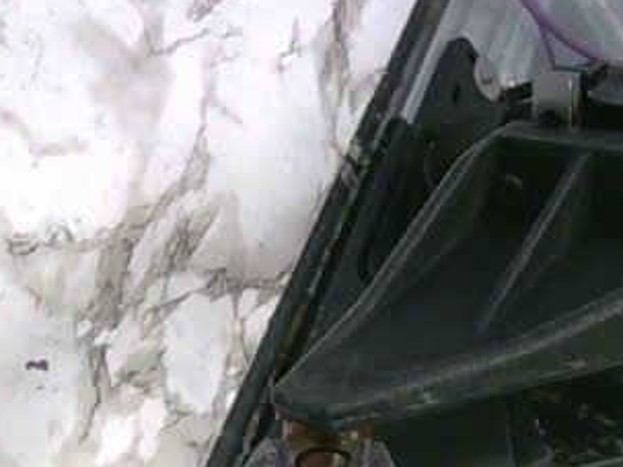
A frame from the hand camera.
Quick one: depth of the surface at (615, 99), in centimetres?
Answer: 18.8 cm
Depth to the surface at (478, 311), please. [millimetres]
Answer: 160 mm
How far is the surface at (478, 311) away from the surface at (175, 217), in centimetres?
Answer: 27.2 cm
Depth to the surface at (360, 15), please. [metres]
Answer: 0.539 m
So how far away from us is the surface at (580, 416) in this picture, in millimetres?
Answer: 161 mm
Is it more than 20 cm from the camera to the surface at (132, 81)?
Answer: Yes
